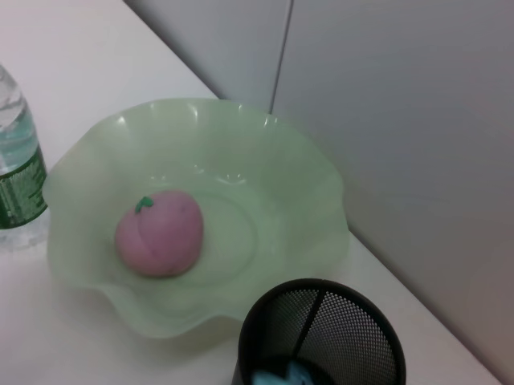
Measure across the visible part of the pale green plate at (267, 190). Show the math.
True size: about 21.6 cm
Opposite edges: (48, 246), (340, 176)
Size in the image = sqrt((340 - 48)^2 + (246 - 176)^2) = 300 px
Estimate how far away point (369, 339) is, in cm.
26.2
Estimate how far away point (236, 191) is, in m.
0.426
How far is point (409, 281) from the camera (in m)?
0.391
